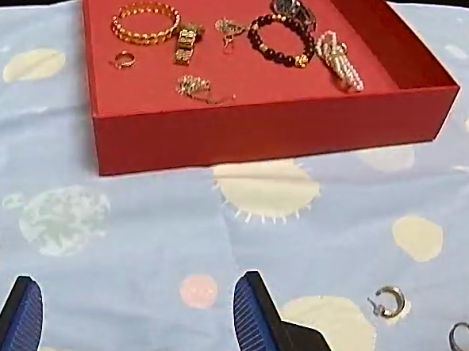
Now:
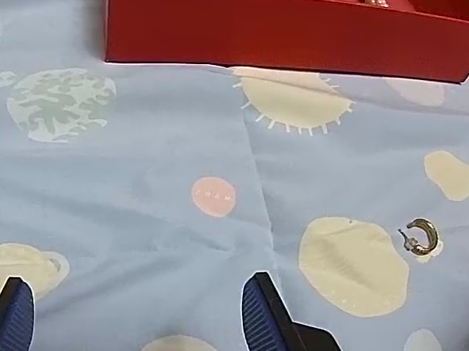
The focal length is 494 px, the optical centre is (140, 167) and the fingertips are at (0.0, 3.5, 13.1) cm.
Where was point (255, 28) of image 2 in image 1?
[230, 128]
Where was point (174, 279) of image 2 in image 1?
out of view
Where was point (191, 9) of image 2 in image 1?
[169, 122]
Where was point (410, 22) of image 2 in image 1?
[374, 100]
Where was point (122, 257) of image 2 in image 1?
out of view
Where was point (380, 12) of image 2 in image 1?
[344, 97]
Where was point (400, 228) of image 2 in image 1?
[369, 297]
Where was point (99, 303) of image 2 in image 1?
out of view
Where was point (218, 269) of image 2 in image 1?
out of view
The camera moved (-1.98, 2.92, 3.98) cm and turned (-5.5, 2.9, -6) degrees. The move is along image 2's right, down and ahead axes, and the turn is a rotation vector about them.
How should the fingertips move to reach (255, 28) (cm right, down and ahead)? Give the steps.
In image 1: (230, 128)
Lens distortion: too large to triangulate
Estimated depth ≈ 23.9 cm
Right of the camera ≈ 5.8 cm
Down from the camera ≈ -7.1 cm
Offset = (right, down, depth) - fingertips = (5.8, -7.1, 23.9) - (0.0, 3.5, 13.1) = (5.8, -10.6, 10.8) cm
Between the fingers? no
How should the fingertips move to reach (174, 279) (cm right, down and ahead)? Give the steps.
In image 1: out of view, so can't triangulate
Estimated depth ≈ 18.8 cm
Right of the camera = (x - centre x) · depth / focal length = (174 - 140) · 18.8 / 494 = 1.3 cm
Down from the camera = (y - centre y) · depth / focal length = (279 - 167) · 18.8 / 494 = 4.3 cm
Offset = (right, down, depth) - fingertips = (1.3, 4.3, 18.8) - (0.0, 3.5, 13.1) = (1.3, 0.8, 5.7) cm
Between the fingers? no
